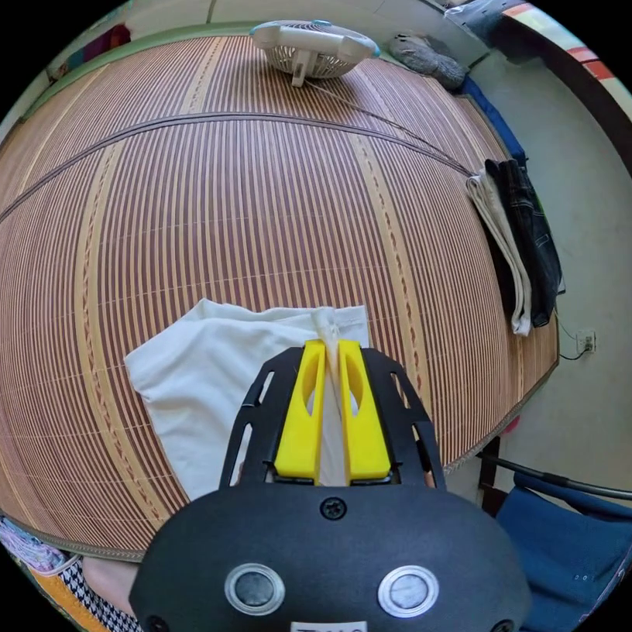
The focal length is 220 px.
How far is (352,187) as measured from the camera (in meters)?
0.56

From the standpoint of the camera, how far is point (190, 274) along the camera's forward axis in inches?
15.99

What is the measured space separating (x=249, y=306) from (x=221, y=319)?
2.49 inches

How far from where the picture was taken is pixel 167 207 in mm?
403

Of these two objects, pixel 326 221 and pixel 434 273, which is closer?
pixel 326 221

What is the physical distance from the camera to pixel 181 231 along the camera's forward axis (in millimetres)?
409

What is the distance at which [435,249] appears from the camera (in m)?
0.63

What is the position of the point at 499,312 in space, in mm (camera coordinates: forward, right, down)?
(739, 792, -38)

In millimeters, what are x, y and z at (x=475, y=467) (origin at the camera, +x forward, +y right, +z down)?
(1685, 1848, 1702)

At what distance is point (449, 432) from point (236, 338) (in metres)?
0.71

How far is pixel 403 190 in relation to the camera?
632mm

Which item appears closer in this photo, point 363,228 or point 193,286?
point 193,286

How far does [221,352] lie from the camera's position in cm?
38.4

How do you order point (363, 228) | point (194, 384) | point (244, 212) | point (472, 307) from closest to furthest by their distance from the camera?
point (194, 384)
point (244, 212)
point (363, 228)
point (472, 307)

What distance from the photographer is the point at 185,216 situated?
0.41 meters

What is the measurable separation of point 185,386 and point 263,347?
0.552 feet

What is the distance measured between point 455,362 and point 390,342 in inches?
11.02

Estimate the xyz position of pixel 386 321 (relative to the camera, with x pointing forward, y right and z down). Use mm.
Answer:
(535, 177, 11)

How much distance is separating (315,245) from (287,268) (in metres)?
0.09

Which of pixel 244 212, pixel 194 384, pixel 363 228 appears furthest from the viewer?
pixel 363 228

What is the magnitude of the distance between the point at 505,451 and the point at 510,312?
6.435 ft

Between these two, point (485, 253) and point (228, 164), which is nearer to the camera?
point (228, 164)

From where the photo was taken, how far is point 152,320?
0.37 meters
